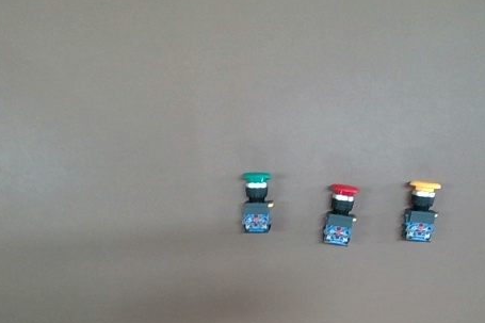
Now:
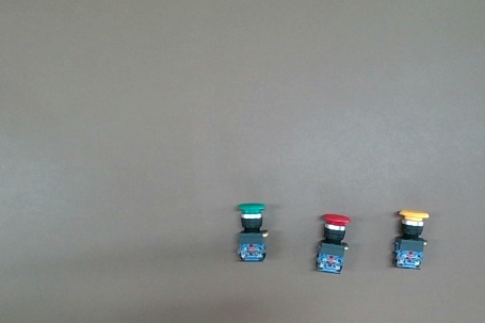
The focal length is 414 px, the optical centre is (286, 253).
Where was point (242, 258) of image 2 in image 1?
[246, 229]
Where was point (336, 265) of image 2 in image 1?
[343, 238]
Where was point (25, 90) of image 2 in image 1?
[18, 50]
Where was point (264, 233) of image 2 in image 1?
[270, 204]
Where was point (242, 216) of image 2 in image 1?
[247, 186]
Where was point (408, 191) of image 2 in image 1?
[419, 161]
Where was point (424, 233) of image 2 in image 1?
[435, 205]
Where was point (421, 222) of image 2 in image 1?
[432, 193]
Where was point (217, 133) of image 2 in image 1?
[221, 98]
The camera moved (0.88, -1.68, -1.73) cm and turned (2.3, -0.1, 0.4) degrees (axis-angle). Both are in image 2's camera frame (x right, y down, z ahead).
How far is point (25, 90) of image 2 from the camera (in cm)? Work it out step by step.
Same point in image 1: (18, 50)
Lens distortion: small
With the camera's turn undone = (18, 50) rotated by (-2.3, 0.1, -0.4) degrees = (23, 72)
Shift in y = 72 - 90 = -18 px
Pixels from centre = 72 - 253 = -181 px
Depth = (focal length · move down - pixels from centre · move ahead) / shift = (414 · (-1.68) - (-181) · (-1.73)) / (-18) = (-695.52 - 313.13) / (-18) = -1008.65 / (-18) = 56.0 cm
